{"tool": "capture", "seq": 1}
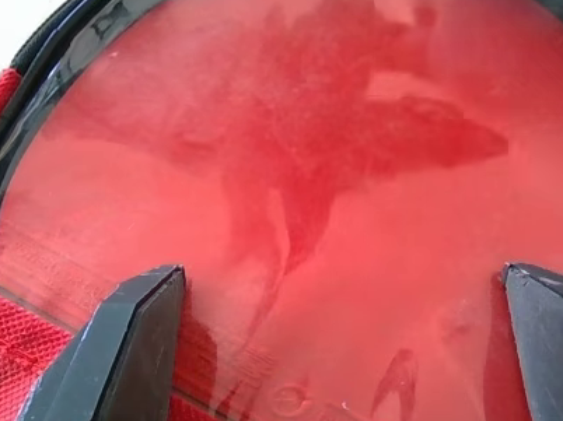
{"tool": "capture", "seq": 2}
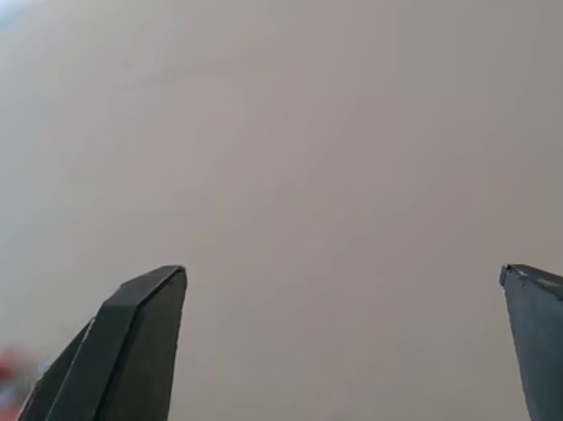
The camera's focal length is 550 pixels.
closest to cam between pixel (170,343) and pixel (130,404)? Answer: pixel (130,404)
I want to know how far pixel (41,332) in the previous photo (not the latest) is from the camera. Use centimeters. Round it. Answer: approx. 13cm
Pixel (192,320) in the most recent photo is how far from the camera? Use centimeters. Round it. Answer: approx. 26cm
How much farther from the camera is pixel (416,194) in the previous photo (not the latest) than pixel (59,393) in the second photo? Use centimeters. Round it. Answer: 6cm
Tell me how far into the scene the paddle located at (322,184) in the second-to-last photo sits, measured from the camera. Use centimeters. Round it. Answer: approx. 14cm
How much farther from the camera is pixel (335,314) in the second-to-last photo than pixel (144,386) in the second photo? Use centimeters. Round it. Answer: 4cm
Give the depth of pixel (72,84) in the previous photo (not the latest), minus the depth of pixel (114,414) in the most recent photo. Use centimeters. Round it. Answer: 8cm
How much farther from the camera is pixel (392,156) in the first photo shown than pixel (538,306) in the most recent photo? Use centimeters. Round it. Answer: 5cm
